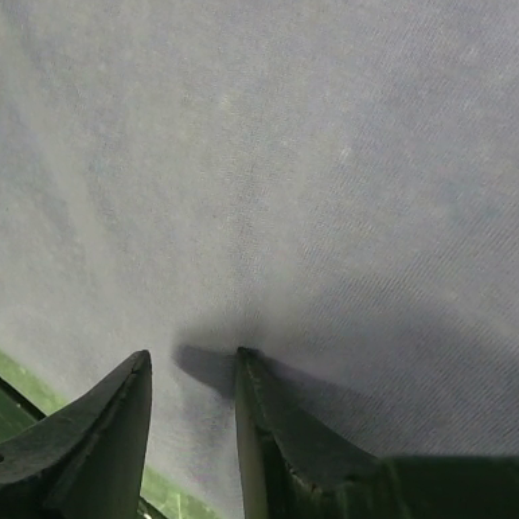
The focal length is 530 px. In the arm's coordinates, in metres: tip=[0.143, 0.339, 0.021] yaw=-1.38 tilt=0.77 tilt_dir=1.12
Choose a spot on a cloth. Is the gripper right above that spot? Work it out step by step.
Cloth: at (363, 182)
Going straight down, the gripper lands at: (217, 350)
Error right in the image ≈ 0.039 m
Error up in the image ≈ 0.055 m
Image right, in the arm's axes = (cos(yaw), sin(yaw)) = (cos(-1.38), sin(-1.38)) = (0.190, -0.982)
Image up, in the arm's axes = (-sin(yaw), cos(yaw)) = (0.982, 0.190)
Move = error right × image right + error up × image up = 0.039 × (0.190, -0.982) + 0.055 × (0.982, 0.190) = (0.061, -0.028) m
Target = tip + move = (0.143, 0.339) + (0.061, -0.028) = (0.204, 0.311) m
Distance to move = √(0.061² + (-0.028)²) = 0.067 m
Lined up (within 0.02 m)? 0.067 ≥ 0.02, so no
